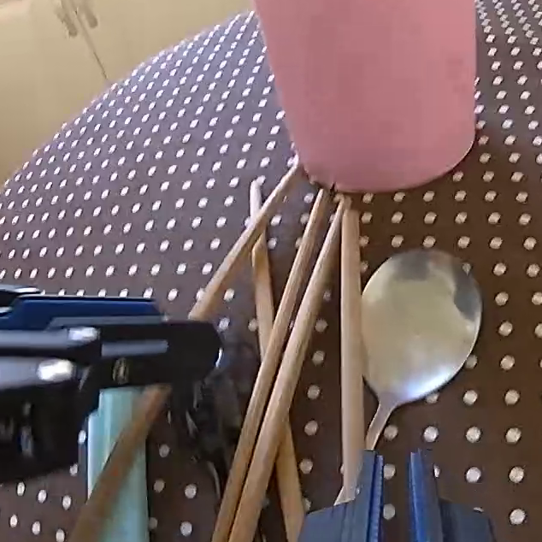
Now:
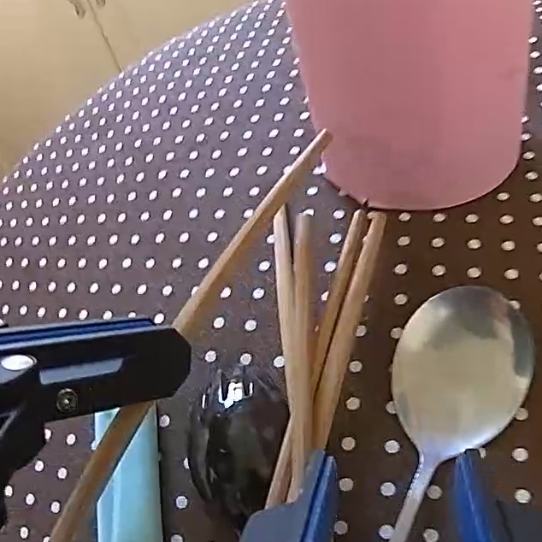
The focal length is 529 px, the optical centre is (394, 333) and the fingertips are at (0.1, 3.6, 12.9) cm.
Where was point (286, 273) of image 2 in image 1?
[261, 249]
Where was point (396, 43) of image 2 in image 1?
[351, 41]
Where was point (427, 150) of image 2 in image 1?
[384, 138]
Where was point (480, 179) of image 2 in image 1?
[434, 162]
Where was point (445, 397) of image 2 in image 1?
[399, 346]
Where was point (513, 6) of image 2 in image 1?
[453, 7]
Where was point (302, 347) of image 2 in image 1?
[272, 310]
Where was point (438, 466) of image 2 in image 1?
[394, 410]
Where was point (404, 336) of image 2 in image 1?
[363, 295]
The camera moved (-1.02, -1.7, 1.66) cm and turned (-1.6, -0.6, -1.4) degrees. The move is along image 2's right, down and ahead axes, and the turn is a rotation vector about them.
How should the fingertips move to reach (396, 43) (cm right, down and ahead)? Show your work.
In image 1: (351, 41)
Lens distortion: too large to triangulate
Depth: about 12.3 cm
Right of the camera: about 0.1 cm
Down from the camera: about -7.6 cm
From the fingertips = (right, down, depth) - fingertips = (0.1, -7.6, 12.3) - (0.1, 3.6, 12.9) = (0.0, -11.2, -0.6) cm
Between the fingers? no
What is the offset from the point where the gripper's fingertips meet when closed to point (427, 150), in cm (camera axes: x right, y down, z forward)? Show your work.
In image 1: (384, 138)
Lens distortion: small
Corrected for the turn = (384, 138) rotated by (1.6, 0.6, 1.4) degrees = (394, 121)
Disparity in x = 394 - 427 = -33 px
Pixels from centre = 394 - 394 = 0 px
Depth = (focal length * move right - pixels from centre * move ahead) / disparity = (529 * (-1.02) - 0 * 1.66) / (-33) = (-539.58 - 0) / (-33) = -539.58 / (-33) = 16.4 cm
Right of the camera: about 1.1 cm
Down from the camera: about -5.9 cm
From the fingertips = (right, down, depth) - fingertips = (1.1, -5.9, 16.4) - (0.1, 3.6, 12.9) = (1.0, -9.5, 3.5) cm
Between the fingers? no
